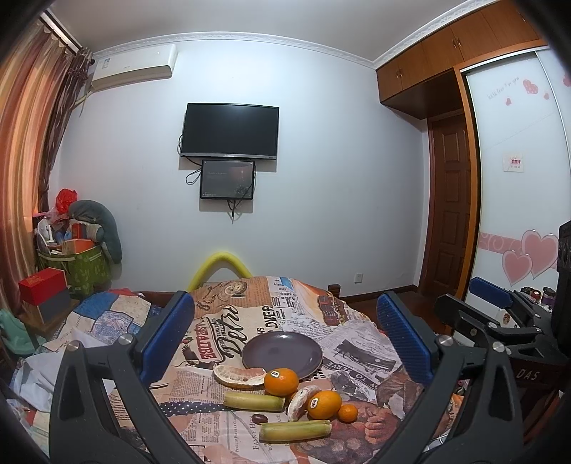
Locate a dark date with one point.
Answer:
(259, 418)

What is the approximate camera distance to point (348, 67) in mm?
1717

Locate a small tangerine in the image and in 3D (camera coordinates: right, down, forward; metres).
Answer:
(347, 412), at (0.106, 0.315, 0.270)

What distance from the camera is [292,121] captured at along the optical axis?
1667mm

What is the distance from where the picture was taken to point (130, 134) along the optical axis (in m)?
1.333

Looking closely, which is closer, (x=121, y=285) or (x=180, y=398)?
(x=180, y=398)

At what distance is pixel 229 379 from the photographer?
14.29 inches

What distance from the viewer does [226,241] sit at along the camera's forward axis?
1.664 metres

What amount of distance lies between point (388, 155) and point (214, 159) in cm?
163.7

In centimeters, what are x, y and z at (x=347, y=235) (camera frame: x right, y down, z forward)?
(55.6, 4.1, 193.5)

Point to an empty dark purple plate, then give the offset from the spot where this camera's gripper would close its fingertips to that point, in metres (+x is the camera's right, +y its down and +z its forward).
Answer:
(282,348), offset (-0.009, 0.274, 0.385)

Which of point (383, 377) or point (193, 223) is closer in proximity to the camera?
point (383, 377)

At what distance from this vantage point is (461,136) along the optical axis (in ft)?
4.971

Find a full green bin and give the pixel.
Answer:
(86, 264)

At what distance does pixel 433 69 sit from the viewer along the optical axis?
1063 millimetres

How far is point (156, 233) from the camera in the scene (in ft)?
4.938

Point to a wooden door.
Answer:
(448, 207)

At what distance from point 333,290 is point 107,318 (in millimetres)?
1208

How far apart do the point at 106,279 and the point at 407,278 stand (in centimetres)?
303.9

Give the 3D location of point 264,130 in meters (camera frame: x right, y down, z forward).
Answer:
(-0.165, -0.760, 1.552)

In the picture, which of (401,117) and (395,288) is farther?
(395,288)

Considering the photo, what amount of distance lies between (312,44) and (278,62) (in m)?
0.439

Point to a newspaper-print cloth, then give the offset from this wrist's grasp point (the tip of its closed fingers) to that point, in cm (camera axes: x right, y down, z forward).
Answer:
(357, 361), offset (18.4, 30.1, 34.0)
